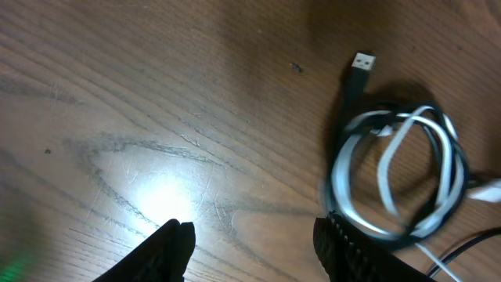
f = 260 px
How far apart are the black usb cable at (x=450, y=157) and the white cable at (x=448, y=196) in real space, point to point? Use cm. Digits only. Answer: 3.5
